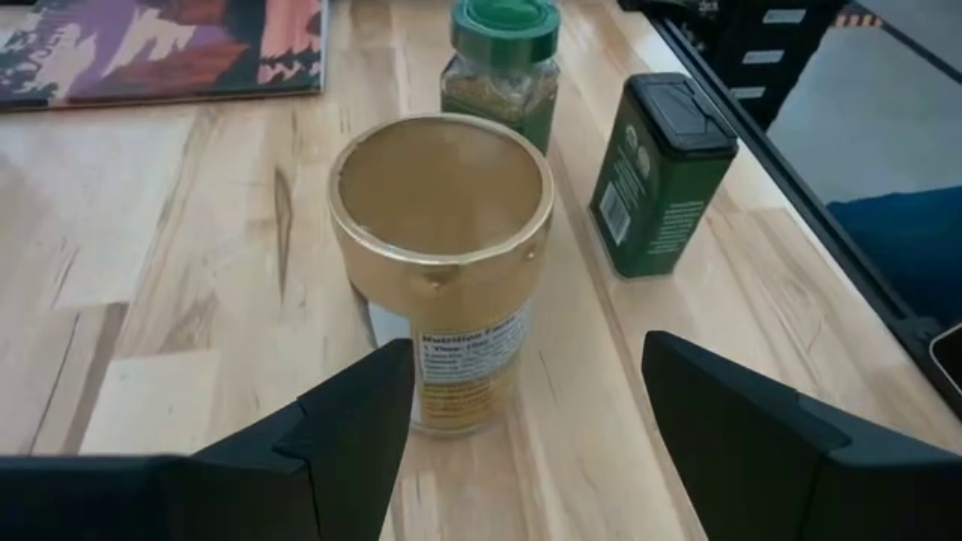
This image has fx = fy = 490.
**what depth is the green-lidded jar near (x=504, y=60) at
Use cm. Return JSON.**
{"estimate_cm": 19.1}

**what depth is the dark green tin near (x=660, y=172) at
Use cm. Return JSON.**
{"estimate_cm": 20.1}

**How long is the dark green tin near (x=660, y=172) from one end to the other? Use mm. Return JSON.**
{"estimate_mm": 95}

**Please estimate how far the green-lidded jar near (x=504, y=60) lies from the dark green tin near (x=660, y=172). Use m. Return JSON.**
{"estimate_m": 0.078}

